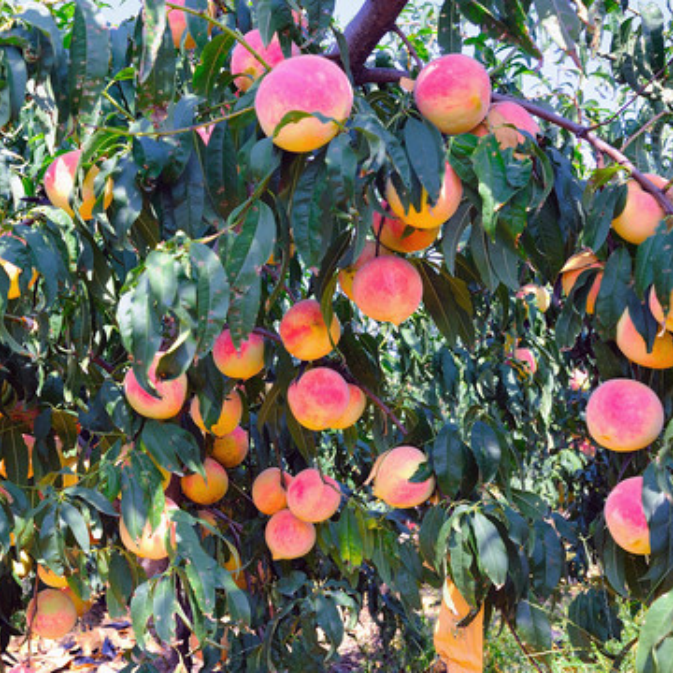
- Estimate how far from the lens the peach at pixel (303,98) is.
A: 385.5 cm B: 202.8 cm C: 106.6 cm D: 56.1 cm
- C: 106.6 cm
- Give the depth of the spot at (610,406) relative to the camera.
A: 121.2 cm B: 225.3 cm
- A: 121.2 cm
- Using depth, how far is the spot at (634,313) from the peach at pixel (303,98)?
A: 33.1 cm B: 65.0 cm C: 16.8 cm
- A: 33.1 cm
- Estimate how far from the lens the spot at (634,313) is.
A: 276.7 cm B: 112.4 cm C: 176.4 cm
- B: 112.4 cm
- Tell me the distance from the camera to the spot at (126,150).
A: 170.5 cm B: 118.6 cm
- B: 118.6 cm
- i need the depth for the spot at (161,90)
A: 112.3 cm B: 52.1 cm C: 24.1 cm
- A: 112.3 cm
